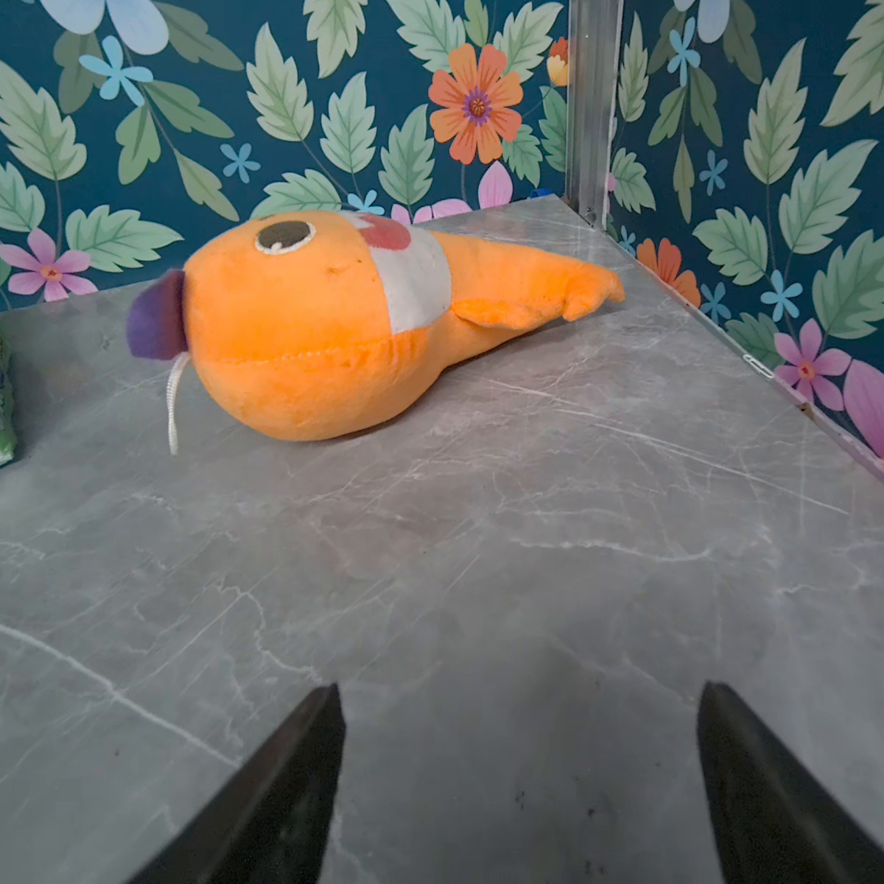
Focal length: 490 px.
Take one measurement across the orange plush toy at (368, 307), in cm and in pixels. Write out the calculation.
True size ~ 19.8 cm
Edge pixels: (174, 361), (559, 256)
Size in pixels = sqrt((559 - 174)**2 + (361 - 256)**2) = 399 px
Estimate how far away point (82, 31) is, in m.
0.33
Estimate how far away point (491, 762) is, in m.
0.16
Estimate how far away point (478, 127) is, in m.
0.45
